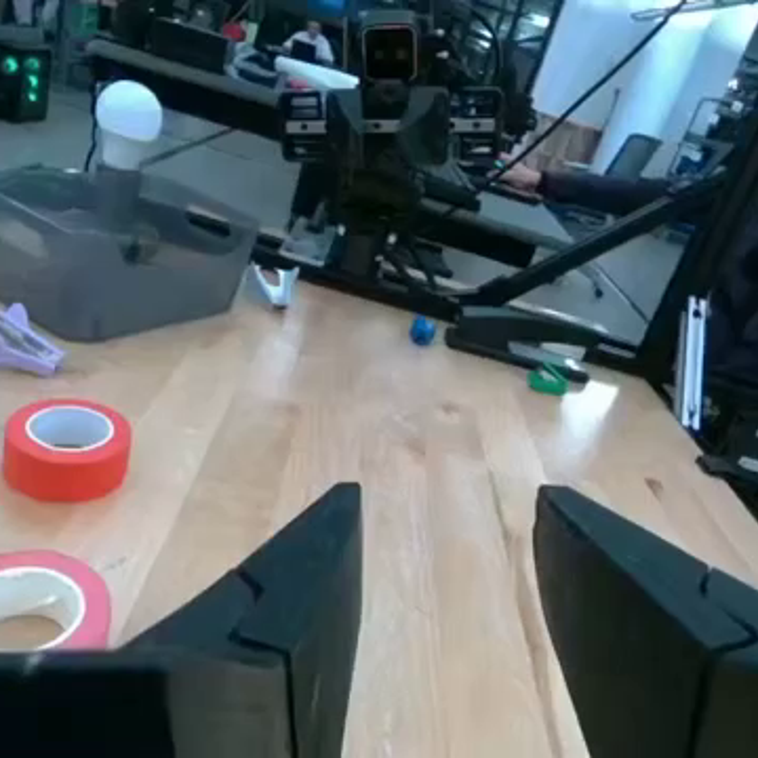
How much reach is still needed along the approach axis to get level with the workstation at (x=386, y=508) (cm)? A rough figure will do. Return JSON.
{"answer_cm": 26}
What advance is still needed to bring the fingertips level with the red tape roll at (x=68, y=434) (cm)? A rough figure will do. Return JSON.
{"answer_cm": 23}
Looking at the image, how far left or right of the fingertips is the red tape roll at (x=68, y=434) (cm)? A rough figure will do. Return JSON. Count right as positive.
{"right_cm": -17}
